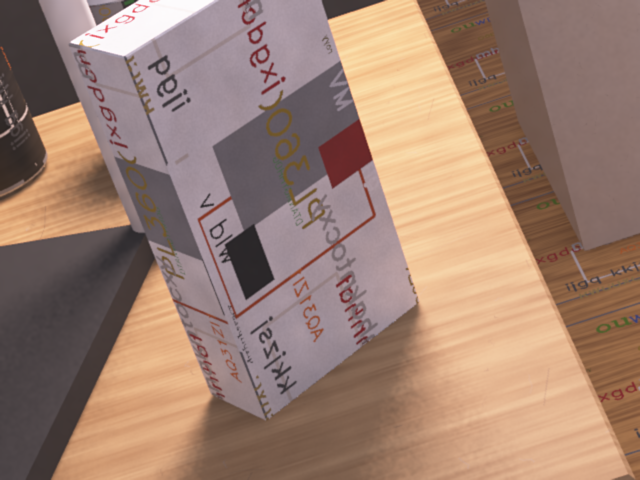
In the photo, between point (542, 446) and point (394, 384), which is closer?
point (542, 446)

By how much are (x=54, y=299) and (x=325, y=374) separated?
0.554ft

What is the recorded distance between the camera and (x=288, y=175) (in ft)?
2.45

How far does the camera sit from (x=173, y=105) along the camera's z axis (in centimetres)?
70.2

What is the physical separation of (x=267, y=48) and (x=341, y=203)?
0.08 meters

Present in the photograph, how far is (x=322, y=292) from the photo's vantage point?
2.537 ft

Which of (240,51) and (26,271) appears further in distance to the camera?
(26,271)

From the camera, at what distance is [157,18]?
0.71m

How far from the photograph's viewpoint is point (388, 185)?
3.002 feet

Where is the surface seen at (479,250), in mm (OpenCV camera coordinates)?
(74, 5, 836)

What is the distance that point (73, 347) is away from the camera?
2.752 ft

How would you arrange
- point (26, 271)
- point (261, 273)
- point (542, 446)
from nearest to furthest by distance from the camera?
1. point (542, 446)
2. point (261, 273)
3. point (26, 271)

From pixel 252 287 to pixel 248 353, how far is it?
29mm

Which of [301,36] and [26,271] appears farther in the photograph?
[26,271]

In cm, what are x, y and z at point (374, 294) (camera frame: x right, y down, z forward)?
(2.4, 2.4, 79.3)

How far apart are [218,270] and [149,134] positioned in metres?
0.07

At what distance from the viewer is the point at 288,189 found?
29.47 inches

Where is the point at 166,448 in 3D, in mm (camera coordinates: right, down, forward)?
(-66, 90, 775)

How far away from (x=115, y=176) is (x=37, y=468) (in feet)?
0.61

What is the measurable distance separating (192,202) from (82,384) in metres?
0.14

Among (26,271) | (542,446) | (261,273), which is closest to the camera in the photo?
(542,446)

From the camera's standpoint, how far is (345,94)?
75.7 cm

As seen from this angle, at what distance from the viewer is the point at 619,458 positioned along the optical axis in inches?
26.74
